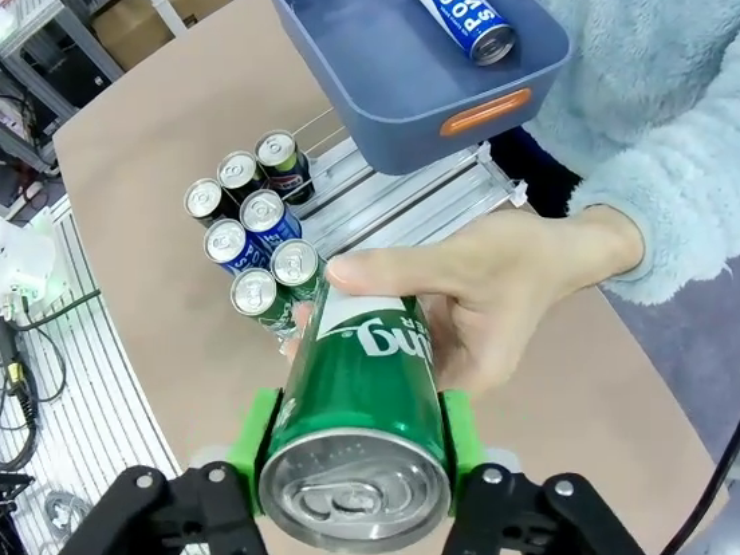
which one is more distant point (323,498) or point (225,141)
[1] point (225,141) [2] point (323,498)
1
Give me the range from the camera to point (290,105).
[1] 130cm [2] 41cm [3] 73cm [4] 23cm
3
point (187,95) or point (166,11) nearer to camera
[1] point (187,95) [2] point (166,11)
1
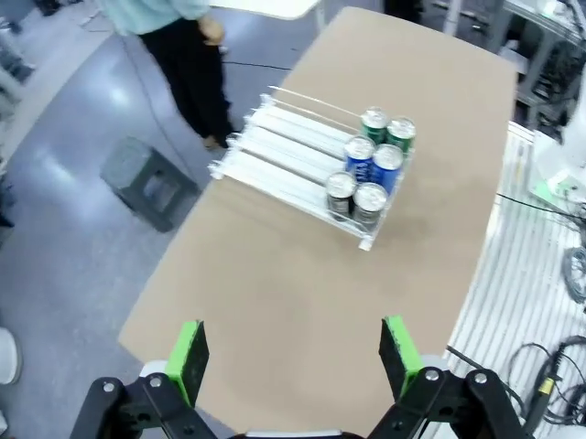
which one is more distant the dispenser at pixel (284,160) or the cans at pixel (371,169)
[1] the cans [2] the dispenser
2
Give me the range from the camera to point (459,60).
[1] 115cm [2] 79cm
2
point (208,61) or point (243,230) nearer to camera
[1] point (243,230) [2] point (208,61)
1
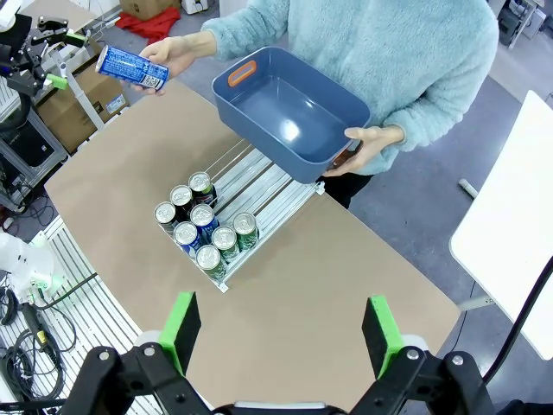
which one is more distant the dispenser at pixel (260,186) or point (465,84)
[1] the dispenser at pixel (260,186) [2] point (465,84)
1
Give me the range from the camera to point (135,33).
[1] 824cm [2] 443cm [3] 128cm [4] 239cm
4
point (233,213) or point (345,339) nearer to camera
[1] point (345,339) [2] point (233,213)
1
